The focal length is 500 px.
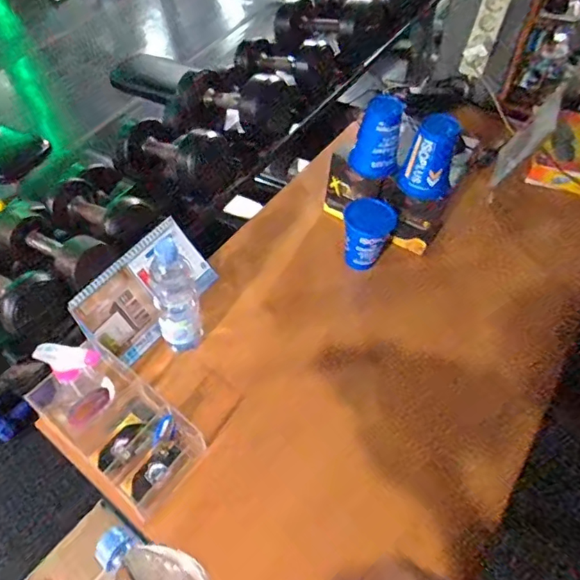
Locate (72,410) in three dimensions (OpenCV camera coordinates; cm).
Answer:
(-32.0, 17.6, 72.7)

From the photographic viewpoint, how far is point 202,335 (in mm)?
868

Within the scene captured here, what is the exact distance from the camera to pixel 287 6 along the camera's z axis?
57.13 inches

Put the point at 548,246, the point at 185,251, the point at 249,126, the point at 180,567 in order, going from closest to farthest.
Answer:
the point at 180,567 < the point at 185,251 < the point at 548,246 < the point at 249,126

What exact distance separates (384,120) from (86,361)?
600 millimetres

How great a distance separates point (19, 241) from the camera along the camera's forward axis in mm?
901

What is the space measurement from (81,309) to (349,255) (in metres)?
0.487

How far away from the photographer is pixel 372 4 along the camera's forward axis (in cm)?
141.1

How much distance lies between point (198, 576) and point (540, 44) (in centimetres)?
152.8

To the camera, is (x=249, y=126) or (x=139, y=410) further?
(x=249, y=126)

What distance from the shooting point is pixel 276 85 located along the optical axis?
44.24 inches

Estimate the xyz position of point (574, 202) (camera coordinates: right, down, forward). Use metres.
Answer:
(0.632, -0.202, 1.203)

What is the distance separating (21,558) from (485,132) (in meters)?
1.917

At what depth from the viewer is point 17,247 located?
2.949 ft

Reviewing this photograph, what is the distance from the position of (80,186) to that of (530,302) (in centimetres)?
91.5

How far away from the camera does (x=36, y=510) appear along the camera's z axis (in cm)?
161.8

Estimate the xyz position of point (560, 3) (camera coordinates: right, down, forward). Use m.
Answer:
(0.698, -0.748, 1.338)

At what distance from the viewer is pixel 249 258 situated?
101.9 centimetres

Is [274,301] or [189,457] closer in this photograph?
[189,457]

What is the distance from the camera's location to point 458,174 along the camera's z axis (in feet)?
3.765

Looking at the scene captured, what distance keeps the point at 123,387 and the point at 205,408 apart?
13.9 centimetres

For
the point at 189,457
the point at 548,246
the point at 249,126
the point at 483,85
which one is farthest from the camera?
the point at 483,85
